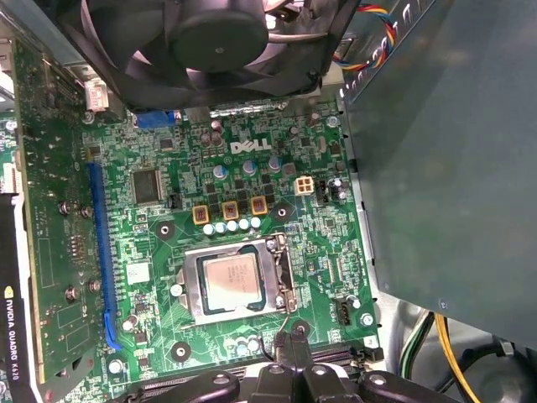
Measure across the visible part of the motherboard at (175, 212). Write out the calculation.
True size ≈ 18.0 cm
Endpoints: (27, 223), (354, 199)
Size in pixels = sqrt((354 - 27)^2 + (223 - 199)^2) = 328 px
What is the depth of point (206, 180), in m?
0.215
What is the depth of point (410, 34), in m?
0.146
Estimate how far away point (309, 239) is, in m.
0.217
